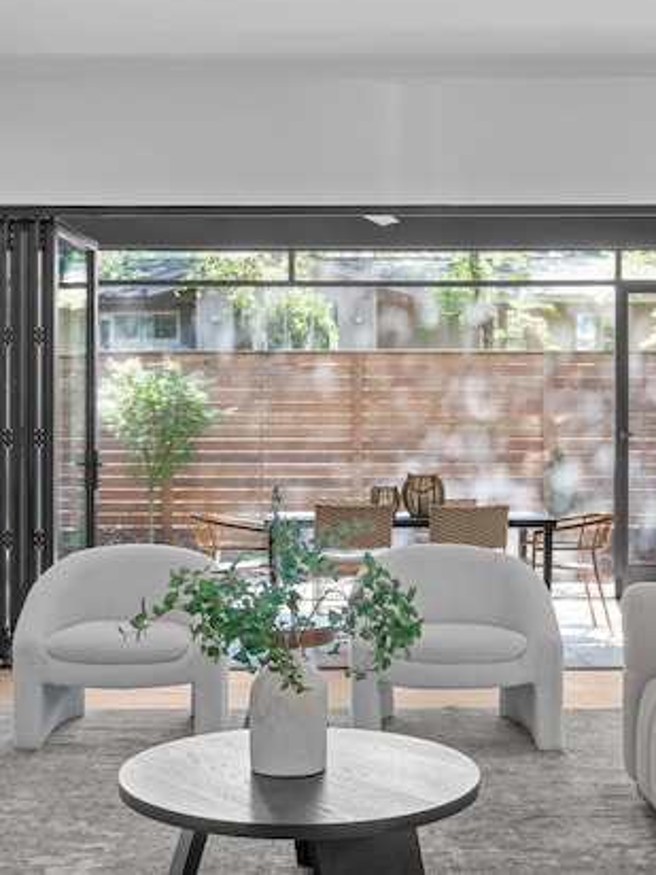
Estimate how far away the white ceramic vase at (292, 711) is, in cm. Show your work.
Edge pixels: (294, 650), (294, 777)
Actual size ≈ 28.9 cm
Apparent size = 777 - 650 = 127 px
Focal length ≈ 1240 px
Distance = focal length × actual size / apparent size = 1240 × 28.9 / 127 = 282.2 cm
